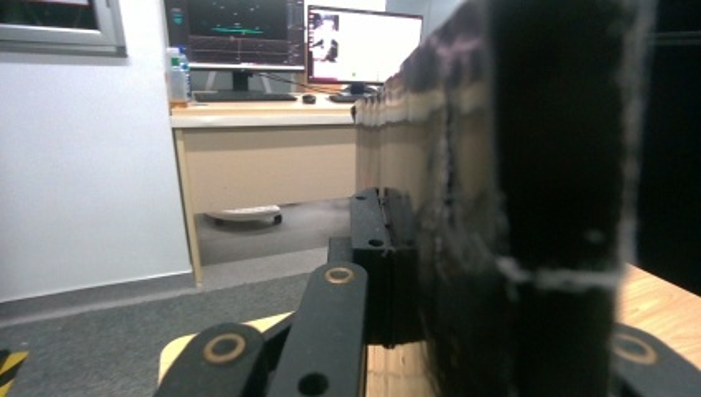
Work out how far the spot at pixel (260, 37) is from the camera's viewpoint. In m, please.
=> 1.66 meters
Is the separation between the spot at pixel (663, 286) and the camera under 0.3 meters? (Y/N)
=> N
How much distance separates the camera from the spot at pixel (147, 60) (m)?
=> 1.18 meters
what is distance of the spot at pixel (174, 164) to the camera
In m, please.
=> 1.33 meters
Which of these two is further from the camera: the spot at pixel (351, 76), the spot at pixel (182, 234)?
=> the spot at pixel (351, 76)
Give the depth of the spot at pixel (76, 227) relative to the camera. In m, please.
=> 1.29 meters
